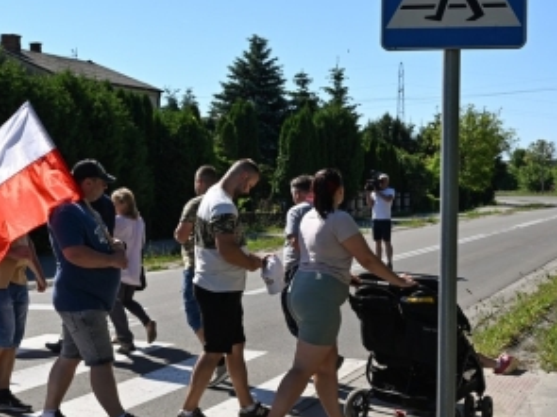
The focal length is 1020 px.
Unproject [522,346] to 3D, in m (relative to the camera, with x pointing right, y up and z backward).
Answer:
(2.63, -1.49, -11.13)

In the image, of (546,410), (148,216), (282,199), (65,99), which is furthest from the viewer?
(282,199)

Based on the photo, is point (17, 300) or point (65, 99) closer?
point (17, 300)

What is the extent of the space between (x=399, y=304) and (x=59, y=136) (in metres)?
19.2

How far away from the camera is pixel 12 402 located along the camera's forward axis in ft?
26.0

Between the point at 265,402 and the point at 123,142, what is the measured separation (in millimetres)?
20149

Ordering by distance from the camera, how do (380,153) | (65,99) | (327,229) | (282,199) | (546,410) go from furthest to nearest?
1. (380,153)
2. (282,199)
3. (65,99)
4. (546,410)
5. (327,229)

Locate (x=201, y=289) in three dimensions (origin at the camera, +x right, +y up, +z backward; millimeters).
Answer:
(-562, -588, -7390)

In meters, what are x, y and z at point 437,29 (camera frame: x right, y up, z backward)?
(0.69, 0.78, -4.45)

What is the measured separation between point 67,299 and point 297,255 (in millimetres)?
2476

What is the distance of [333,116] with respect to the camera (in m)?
50.0

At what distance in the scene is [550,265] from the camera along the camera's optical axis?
23650mm

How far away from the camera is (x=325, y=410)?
727 cm

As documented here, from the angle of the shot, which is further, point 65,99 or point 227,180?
point 65,99

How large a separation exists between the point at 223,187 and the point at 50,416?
80.3 inches

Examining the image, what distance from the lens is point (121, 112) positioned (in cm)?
2794

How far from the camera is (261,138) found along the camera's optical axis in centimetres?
6272

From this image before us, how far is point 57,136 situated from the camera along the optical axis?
25.2 m

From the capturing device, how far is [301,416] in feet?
26.0

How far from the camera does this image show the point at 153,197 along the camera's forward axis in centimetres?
3050

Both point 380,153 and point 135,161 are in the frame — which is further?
point 380,153

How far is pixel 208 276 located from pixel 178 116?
27.0 m

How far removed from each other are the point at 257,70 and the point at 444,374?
61.2 metres
